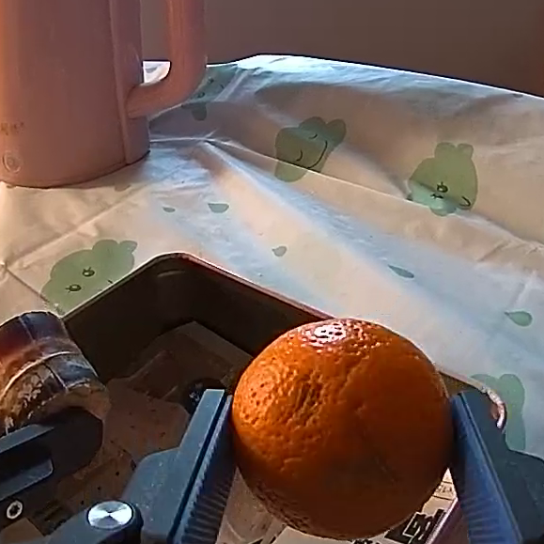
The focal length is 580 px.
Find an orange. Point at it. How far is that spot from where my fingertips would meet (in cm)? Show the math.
Where the fingertips would meet: at (343, 413), depth ≈ 12.9 cm
Orange: at (339, 411), depth ≈ 9.9 cm
Ahead = object depth − fingertip depth = 9.9 − 12.9 = -3.0 cm
Right of the fingertips ≈ -0.1 cm
Down from the fingertips ≈ -0.9 cm
Distance = √(ahead² + right² + down²) = √((-3.0)² + (-0.1)² + (-0.9)²) = 3.1 cm
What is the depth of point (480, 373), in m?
0.232
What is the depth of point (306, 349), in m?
0.108
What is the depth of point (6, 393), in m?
0.128
